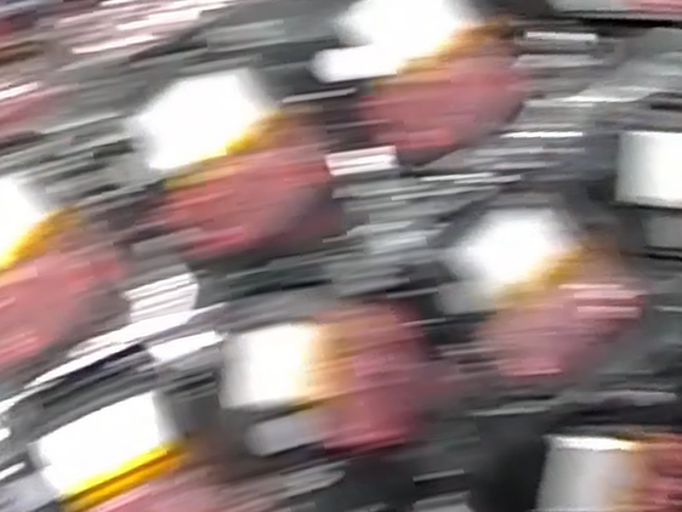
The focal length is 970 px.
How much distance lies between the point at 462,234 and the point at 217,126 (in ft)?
0.192

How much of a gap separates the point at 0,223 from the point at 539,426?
0.409 feet

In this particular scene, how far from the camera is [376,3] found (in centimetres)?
21.3

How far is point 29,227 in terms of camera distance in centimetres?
20.1

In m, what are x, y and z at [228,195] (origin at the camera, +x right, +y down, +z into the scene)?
(-0.024, -0.013, 0.207)

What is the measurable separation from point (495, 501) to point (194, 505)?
6.6 cm

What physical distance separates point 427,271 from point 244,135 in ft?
0.163

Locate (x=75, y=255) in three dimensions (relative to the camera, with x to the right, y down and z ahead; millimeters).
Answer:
(-55, 0, 204)

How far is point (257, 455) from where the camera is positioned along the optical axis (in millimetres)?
209

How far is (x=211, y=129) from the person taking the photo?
0.206 metres

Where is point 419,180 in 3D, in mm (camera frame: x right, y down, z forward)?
(17, -17, 214)

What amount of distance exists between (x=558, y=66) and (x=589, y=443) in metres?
0.086

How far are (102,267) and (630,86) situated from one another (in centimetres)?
12.7

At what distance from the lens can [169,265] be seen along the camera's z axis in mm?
207

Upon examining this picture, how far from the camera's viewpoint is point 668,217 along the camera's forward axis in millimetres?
221

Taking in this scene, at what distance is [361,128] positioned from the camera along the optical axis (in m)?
0.211

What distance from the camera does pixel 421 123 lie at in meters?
0.212

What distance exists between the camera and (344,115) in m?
0.210
